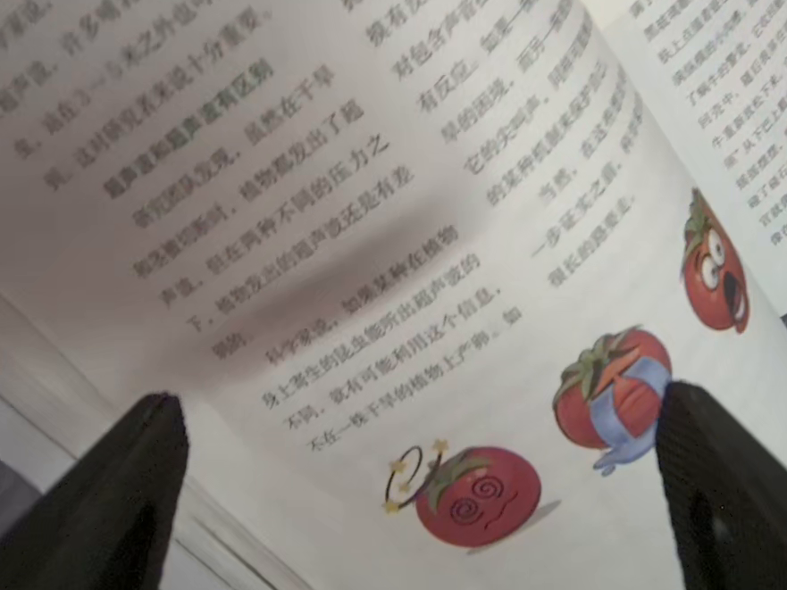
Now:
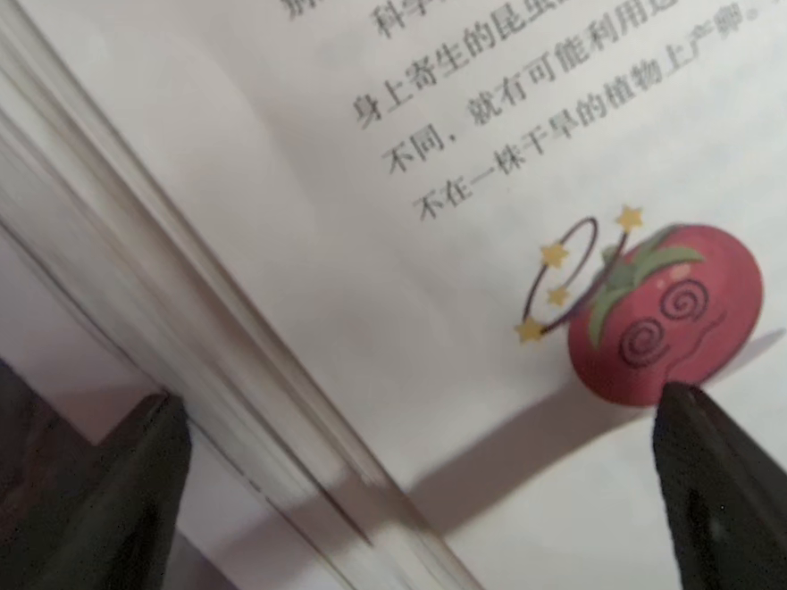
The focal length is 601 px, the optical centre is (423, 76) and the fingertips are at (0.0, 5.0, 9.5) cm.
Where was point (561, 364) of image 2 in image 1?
[416, 524]
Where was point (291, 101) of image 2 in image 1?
[228, 398]
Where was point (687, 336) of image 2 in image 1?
[494, 507]
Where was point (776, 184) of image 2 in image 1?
[535, 420]
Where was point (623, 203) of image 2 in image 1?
[435, 438]
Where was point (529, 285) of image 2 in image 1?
[385, 483]
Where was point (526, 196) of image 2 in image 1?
[373, 437]
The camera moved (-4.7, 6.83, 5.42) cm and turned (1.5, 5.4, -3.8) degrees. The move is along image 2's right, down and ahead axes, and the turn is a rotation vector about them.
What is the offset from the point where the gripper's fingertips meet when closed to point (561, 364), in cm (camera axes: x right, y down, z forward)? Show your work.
Match in image 1: (416, 524)
Lens distortion: small
With the camera's turn undone = (416, 524) rotated by (-1.5, -5.4, 3.8) degrees = (327, 549)
Parallax in x = 327 - 561 = -234 px
Pixels from centre = 327 - 423 = -96 px
Depth = (focal length * move right - pixels from centre * move ahead) / parallax = (601 * (-4.7) - (-96) * 5.42) / (-234) = (-2824.7 - (-520.32)) / (-234) = -2304.38 / (-234) = 9.8 cm
Right of the camera ≈ 2.3 cm
Down from the camera ≈ 4.4 cm
From the fingertips = (right, down, depth) - fingertips = (2.3, 4.4, 9.8) - (0.0, 5.0, 9.5) = (2.3, -0.6, 0.3) cm
Between the fingers? maybe
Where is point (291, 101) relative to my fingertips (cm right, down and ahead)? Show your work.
Match in image 1: (228, 398)
Lens distortion: small, but non-square pixels can throw off triangulation
Depth ≈ 8.4 cm
Right of the camera = (x - centre x) * depth / focal length = (291 - 423) * 8.4 / 601 = -1.8 cm
Down from the camera = (y - centre y) * depth / focal length = (101 - 76) * 8.4 / 601 = 0.3 cm
From the fingertips = (right, down, depth) - fingertips = (-1.8, 0.3, 8.4) - (0.0, 5.0, 9.5) = (-1.8, -4.7, -1.1) cm
Between the fingers? no
